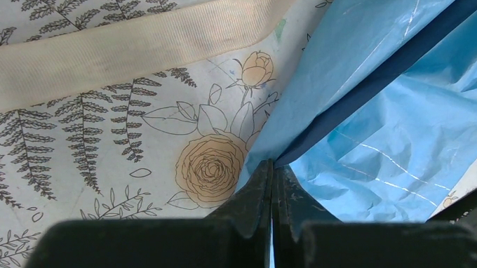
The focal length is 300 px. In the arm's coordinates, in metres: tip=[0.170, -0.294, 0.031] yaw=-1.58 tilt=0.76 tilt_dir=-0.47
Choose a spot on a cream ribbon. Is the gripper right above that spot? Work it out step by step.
Cream ribbon: at (38, 71)
Spot straight below the gripper: (262, 158)
Offset right in the image ≈ -0.096 m
Offset up in the image ≈ 0.048 m
Image right, in the arm's axes = (cos(yaw), sin(yaw)) = (cos(-1.58), sin(-1.58)) = (-0.009, -1.000)
Image up, in the arm's axes = (-sin(yaw), cos(yaw)) = (1.000, -0.009)
Move = offset right · image right + offset up · image up = -0.096 · (-0.009, -1.000) + 0.048 · (1.000, -0.009) = (0.049, 0.096) m
New position = tip + move = (0.170, -0.294) + (0.049, 0.096) = (0.219, -0.198) m
Distance to move = √(0.049² + 0.096²) = 0.108 m
Lined up (within 0.02 m)? 0.108 ≥ 0.02, so no
